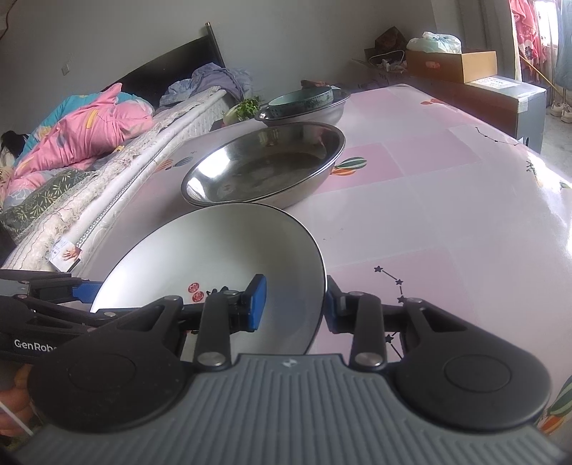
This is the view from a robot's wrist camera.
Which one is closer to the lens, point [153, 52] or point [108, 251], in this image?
Point [108, 251]
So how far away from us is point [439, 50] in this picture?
0.77 m
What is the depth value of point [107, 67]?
1.60 m
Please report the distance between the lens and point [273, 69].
1.75 m
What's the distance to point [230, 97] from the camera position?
1.62 m
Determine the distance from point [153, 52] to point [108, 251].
2.03 m
